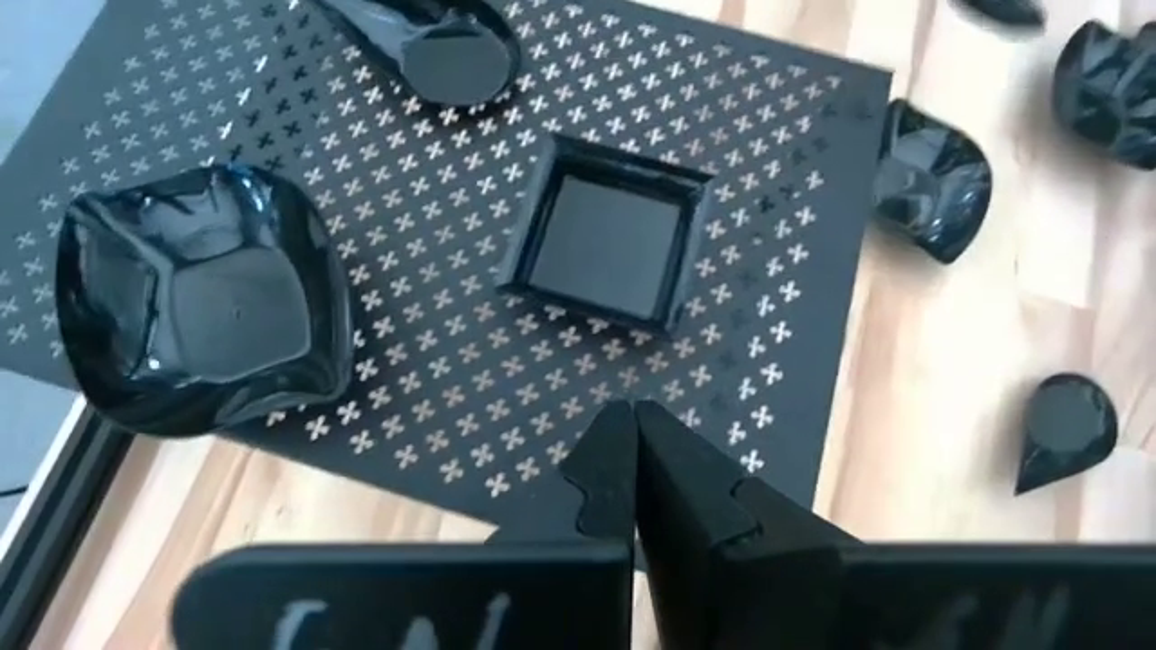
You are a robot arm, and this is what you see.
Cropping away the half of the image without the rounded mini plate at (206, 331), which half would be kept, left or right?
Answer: Left.
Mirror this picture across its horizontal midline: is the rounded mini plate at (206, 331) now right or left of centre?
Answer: Left.
